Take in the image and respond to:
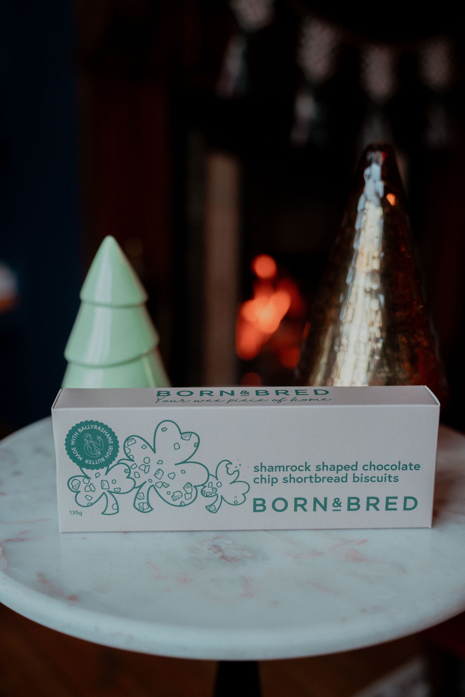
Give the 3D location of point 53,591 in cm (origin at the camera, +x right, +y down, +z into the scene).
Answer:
(-13, 17, 38)

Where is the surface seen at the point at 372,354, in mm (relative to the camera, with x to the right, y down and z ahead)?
(140, 6, 534)

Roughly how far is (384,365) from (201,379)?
136 cm

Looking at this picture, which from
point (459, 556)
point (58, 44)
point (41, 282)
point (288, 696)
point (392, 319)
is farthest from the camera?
point (41, 282)

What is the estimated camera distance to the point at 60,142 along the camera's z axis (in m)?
1.56

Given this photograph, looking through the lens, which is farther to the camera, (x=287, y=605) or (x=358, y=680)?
(x=358, y=680)

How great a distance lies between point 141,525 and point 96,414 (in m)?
0.11

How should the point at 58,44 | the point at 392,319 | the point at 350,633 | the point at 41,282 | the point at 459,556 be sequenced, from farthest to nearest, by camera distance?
the point at 41,282 > the point at 58,44 > the point at 392,319 > the point at 459,556 > the point at 350,633

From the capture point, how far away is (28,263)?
5.91ft

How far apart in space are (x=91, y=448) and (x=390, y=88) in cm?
178

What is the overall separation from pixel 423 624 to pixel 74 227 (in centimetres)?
147

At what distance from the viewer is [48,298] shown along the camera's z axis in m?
1.75

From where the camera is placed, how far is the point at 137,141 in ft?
5.06

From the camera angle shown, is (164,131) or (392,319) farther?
(164,131)

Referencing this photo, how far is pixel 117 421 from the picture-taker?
0.43 meters

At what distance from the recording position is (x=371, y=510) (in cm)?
46

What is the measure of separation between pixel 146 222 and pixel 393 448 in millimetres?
1312

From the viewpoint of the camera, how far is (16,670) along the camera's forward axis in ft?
3.61

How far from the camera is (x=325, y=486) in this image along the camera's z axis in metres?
0.45

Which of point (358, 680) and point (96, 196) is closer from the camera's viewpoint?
point (358, 680)

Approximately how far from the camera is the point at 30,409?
191 cm

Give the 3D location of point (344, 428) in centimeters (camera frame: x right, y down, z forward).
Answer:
(9, 7, 44)

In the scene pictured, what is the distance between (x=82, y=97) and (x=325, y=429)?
4.50 ft
